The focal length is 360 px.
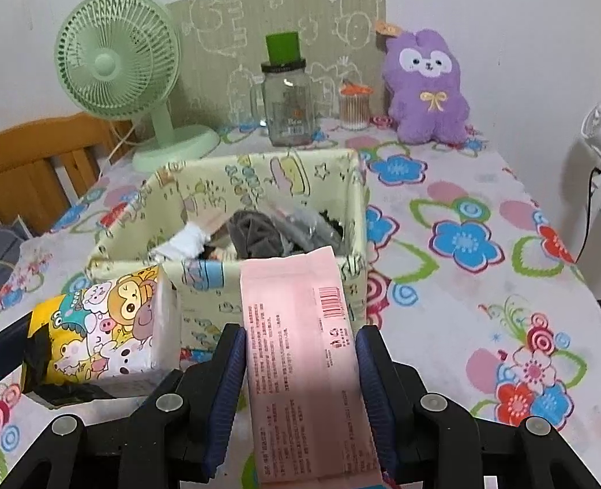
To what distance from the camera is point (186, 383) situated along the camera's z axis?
8.6 centimetres

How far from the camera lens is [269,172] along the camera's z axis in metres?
0.329

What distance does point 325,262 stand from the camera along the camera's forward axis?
141mm

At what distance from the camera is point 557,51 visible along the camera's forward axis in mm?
509

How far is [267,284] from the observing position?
0.135 m

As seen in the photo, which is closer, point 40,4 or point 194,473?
point 194,473

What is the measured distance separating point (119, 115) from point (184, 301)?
421mm

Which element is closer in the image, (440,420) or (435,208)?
(440,420)

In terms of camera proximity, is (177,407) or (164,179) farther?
(164,179)

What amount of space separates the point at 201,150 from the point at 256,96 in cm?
17.2

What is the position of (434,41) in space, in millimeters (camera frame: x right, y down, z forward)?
(236, -358, 524)

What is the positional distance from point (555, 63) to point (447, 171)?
0.431m

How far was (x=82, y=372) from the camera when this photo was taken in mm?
110

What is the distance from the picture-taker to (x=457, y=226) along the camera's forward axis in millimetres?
365

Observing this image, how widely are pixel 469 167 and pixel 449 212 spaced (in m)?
0.133

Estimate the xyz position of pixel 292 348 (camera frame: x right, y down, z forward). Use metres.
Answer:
(-0.003, 0.035, 0.117)

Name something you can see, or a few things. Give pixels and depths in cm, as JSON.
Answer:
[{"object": "crumpled white cloth", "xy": [182, 245], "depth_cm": 28.4}]

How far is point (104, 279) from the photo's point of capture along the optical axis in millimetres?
218
